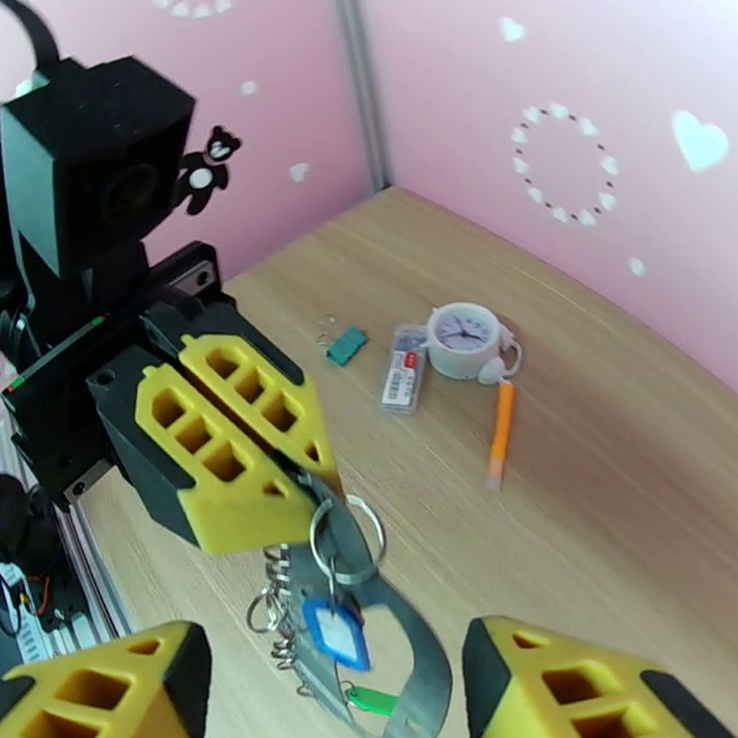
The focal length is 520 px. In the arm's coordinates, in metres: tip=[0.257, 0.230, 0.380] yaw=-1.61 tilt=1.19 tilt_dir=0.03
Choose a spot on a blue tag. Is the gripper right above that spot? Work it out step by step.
Blue tag: pixel (334, 633)
Going straight down, the gripper lands at: (410, 727)
Gap right in the image: about -0.014 m
Gap up in the image: about 0.019 m
Image right, in the arm's axes = (cos(yaw), sin(yaw)) = (cos(-1.61), sin(-1.61)) = (-0.039, -0.999)
Image up, in the arm's axes = (-sin(yaw), cos(yaw)) = (0.999, -0.039)
Move = gap right * image right + gap up * image up = -0.014 * (-0.039, -0.999) + 0.019 * (0.999, -0.039) = (0.020, 0.013) m
Goal = tip + move = (0.257, 0.230) + (0.020, 0.013) = (0.277, 0.243) m
Distance to move = sqrt(0.020^2 + 0.013^2) = 0.024 m
Lined up (within 0.02 m)? 0.024 >= 0.02, so no
